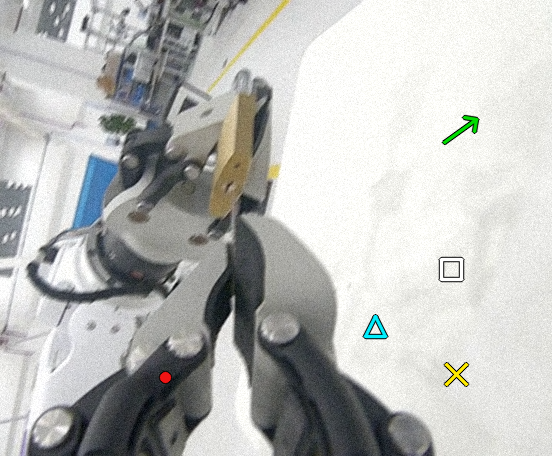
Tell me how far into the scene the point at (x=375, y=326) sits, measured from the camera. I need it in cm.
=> around 38.8 cm
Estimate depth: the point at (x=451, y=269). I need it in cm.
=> around 32.3 cm
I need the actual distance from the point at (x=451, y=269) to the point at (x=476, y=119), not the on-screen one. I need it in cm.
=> around 12.3 cm
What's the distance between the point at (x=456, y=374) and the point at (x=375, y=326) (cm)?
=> around 9.9 cm
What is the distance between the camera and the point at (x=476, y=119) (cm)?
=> around 32.6 cm
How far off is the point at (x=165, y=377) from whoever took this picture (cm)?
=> around 8.6 cm
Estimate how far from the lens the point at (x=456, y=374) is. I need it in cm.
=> around 29.7 cm
